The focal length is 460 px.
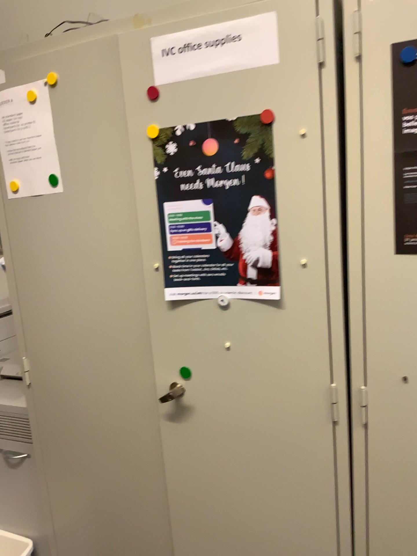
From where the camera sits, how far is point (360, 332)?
1046mm

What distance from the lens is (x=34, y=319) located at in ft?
4.65

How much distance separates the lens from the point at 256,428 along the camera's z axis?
3.87 ft

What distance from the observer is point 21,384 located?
166 centimetres

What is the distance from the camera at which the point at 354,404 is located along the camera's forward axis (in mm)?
1079

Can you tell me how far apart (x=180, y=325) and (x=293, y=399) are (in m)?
0.33

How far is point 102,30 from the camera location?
1.15 m

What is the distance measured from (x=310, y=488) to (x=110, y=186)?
3.01 ft

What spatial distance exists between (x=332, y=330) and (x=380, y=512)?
46 centimetres

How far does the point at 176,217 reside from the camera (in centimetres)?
114

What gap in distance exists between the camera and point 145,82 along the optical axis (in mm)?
1104

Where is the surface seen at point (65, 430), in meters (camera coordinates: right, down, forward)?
(-0.44, 0.49, 1.45)

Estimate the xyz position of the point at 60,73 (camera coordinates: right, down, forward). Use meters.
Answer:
(-0.38, -0.52, 1.22)

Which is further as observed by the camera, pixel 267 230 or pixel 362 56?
pixel 267 230

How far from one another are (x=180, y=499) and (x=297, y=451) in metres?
0.39

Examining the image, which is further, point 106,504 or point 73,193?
point 106,504

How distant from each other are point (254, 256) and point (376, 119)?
39cm

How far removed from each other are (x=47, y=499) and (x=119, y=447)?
0.41 meters

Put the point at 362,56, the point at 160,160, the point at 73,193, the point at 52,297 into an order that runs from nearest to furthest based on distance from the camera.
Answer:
the point at 362,56 < the point at 160,160 < the point at 73,193 < the point at 52,297

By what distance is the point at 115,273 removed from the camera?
125 cm

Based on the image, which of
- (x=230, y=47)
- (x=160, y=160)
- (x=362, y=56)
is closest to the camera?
(x=362, y=56)

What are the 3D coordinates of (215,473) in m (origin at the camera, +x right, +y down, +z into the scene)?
(0.02, 0.54, 1.24)
